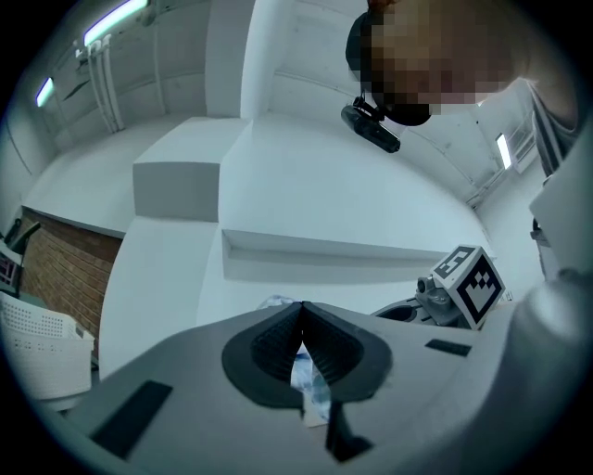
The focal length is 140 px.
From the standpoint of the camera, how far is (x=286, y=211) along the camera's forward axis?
566mm

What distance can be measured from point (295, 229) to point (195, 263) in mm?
358

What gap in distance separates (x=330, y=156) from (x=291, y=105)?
963mm

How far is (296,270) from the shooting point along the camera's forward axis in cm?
61.4

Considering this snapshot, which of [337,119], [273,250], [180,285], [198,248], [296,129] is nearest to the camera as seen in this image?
[180,285]

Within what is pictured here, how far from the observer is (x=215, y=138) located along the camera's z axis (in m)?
0.446

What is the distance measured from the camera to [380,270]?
717mm

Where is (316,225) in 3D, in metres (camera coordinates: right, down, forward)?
(0.075, -0.036, 0.566)

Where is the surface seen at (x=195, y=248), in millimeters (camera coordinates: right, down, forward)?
(-316, 42, 373)

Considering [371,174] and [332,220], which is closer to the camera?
[332,220]

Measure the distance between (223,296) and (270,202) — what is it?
0.425 meters

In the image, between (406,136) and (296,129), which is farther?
(406,136)

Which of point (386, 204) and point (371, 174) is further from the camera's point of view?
point (371, 174)

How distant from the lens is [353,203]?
70.6cm

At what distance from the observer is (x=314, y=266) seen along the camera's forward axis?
642 mm

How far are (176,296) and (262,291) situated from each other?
0.314m

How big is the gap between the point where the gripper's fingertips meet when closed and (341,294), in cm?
57.6

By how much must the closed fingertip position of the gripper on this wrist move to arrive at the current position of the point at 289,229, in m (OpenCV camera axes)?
(-0.041, -0.072, 0.416)

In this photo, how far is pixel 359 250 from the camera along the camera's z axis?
25.53 inches

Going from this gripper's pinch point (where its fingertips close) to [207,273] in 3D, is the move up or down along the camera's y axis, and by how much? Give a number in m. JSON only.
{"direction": "down", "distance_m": 0.058}

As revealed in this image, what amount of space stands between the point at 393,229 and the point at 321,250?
438 mm

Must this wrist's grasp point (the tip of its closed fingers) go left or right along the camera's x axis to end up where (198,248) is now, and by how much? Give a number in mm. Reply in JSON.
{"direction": "left", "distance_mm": 315}

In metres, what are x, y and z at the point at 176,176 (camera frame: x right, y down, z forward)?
(-0.407, -0.194, 0.358)

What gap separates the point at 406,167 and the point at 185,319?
230.1 centimetres

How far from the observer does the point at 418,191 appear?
111.9 centimetres

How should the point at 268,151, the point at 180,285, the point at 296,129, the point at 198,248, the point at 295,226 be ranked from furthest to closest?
the point at 296,129 > the point at 268,151 > the point at 295,226 > the point at 198,248 > the point at 180,285

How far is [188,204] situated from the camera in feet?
1.307
